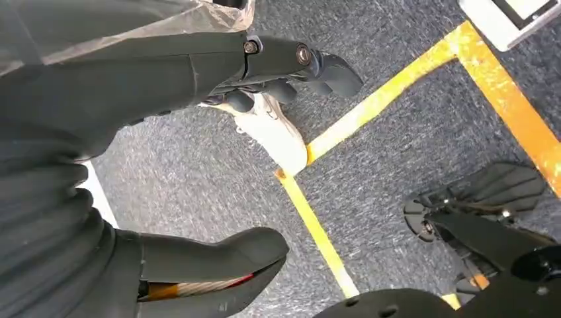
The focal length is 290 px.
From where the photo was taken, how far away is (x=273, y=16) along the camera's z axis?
29.13 inches

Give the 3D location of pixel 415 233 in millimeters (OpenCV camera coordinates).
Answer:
(270, 145, 570)

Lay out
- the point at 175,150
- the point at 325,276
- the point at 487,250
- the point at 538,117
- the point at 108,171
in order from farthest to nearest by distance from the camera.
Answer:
the point at 108,171, the point at 175,150, the point at 325,276, the point at 538,117, the point at 487,250

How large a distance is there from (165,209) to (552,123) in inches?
46.52

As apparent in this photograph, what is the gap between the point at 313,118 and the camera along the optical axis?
0.698 metres

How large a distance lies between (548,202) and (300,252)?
512 mm

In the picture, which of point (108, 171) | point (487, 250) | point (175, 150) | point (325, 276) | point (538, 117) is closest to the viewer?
point (487, 250)

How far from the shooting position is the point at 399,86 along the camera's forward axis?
22.31 inches

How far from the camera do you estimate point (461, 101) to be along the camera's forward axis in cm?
50.8

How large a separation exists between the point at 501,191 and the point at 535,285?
0.368 m

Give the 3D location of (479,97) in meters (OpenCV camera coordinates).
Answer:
(0.345, -0.109, 0.492)

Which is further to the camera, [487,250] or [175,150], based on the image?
[175,150]

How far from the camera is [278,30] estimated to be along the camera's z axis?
0.735 metres

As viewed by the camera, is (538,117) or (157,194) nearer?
(538,117)

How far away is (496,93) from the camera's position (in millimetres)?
478

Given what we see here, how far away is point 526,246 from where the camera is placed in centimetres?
21.9

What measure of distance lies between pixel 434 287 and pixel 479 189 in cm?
21.3

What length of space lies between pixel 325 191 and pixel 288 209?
0.411ft

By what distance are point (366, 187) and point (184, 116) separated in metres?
0.712

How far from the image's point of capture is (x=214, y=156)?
3.116 feet

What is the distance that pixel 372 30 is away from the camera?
583 mm

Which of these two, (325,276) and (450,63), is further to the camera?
(325,276)

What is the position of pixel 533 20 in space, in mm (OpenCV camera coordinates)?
(390, -216, 438)
